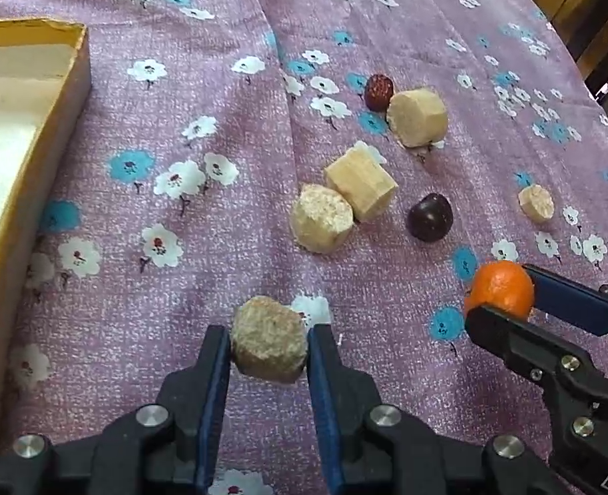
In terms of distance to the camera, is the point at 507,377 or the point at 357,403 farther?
the point at 507,377

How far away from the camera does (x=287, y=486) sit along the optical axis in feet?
0.477

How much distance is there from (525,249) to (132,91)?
0.274 m

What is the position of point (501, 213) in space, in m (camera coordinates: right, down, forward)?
(0.137, -0.022, 0.259)

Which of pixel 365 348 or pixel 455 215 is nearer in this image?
pixel 365 348

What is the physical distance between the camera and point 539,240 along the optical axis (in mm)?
267

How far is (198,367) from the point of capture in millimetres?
97

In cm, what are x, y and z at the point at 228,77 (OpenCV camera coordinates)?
(-4.4, -10.3, 23.0)

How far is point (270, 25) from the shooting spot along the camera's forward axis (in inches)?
11.27

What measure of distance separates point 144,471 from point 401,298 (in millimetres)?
165

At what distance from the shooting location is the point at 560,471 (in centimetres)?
8.9

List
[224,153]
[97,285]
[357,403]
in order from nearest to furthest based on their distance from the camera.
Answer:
[357,403], [97,285], [224,153]

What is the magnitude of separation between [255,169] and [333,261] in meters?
0.063

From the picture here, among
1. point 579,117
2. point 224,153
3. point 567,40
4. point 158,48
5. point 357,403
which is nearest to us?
point 357,403

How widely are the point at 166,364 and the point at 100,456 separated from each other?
0.305 ft

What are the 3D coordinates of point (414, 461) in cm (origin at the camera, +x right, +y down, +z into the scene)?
(2.2, 4.0, 6.8)

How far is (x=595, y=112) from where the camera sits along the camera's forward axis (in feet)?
1.361

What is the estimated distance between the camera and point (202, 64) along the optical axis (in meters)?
0.247

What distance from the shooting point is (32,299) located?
14.8 centimetres

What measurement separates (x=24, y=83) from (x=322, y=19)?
25.0 centimetres

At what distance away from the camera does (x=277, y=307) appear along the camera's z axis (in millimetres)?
120

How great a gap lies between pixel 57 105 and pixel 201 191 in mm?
83

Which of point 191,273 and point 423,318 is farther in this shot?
point 423,318
